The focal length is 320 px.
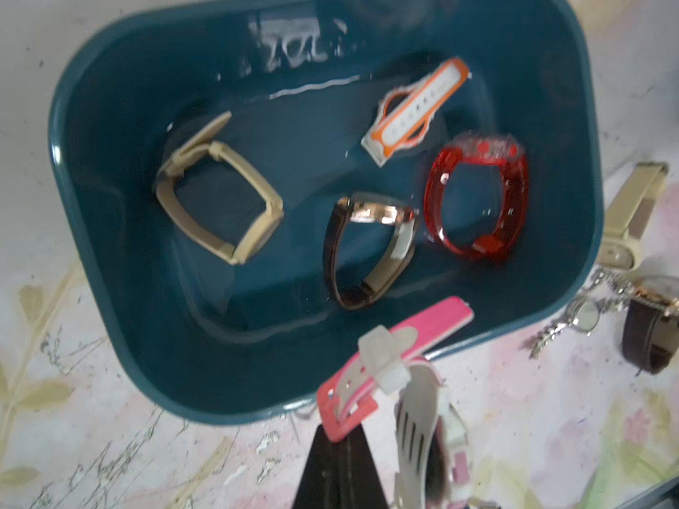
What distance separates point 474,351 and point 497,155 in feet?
0.44

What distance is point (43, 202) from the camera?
0.585 feet

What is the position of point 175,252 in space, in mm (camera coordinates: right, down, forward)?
(-97, -1, 190)

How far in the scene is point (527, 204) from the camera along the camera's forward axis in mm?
207

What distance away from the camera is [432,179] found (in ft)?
0.67

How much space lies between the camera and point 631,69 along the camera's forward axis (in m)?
0.24

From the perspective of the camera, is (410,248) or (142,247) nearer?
(142,247)

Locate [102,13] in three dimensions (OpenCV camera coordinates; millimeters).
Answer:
(-128, -122, 175)

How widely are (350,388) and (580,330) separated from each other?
0.25m

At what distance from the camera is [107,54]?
12.3 centimetres

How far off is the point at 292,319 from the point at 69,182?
0.13m

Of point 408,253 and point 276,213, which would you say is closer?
point 276,213

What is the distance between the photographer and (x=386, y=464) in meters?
0.24

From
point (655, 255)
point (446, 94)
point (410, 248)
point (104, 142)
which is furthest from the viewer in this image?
point (655, 255)

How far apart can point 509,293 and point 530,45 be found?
12.8 cm

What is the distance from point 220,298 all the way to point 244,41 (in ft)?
0.43

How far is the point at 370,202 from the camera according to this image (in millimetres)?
177

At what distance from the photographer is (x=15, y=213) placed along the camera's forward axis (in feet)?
0.58

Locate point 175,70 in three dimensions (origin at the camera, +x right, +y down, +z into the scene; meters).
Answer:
(-0.077, -0.080, 0.152)

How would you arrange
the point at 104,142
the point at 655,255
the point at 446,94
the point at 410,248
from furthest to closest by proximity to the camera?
1. the point at 655,255
2. the point at 410,248
3. the point at 446,94
4. the point at 104,142

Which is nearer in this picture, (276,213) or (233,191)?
(276,213)

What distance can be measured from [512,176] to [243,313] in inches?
7.42

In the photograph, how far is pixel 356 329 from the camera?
0.19 meters
